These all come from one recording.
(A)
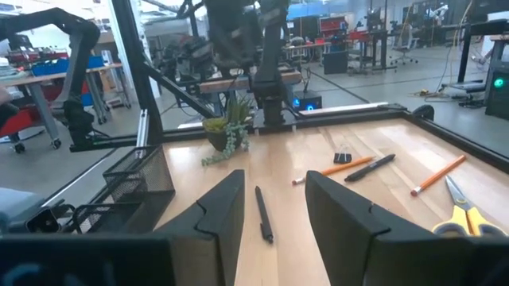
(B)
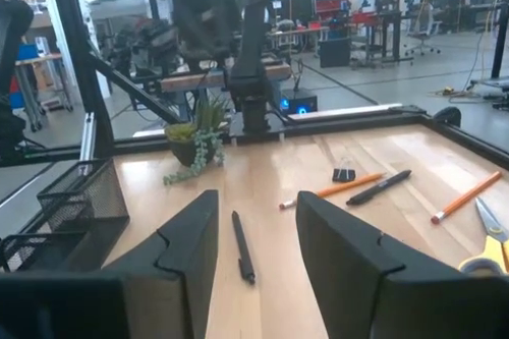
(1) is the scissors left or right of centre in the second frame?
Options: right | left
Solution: right
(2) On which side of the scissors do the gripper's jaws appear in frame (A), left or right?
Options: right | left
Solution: left
